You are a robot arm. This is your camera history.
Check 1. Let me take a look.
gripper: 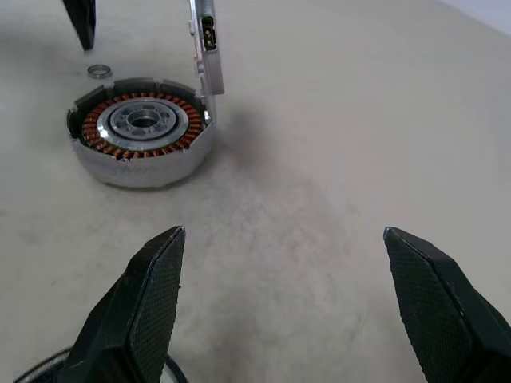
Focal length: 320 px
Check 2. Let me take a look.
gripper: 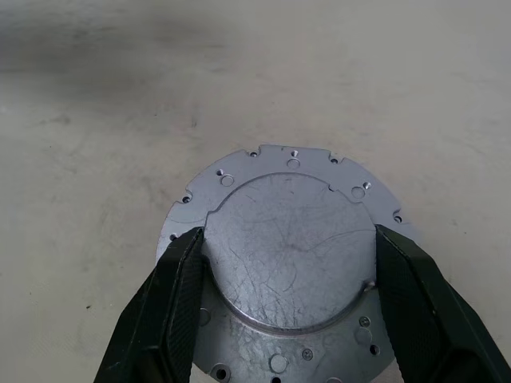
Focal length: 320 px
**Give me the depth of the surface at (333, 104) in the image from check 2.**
18.2 centimetres

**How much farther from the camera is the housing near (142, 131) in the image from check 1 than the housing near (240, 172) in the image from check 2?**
7.4 centimetres

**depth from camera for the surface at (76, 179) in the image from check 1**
17.8 centimetres

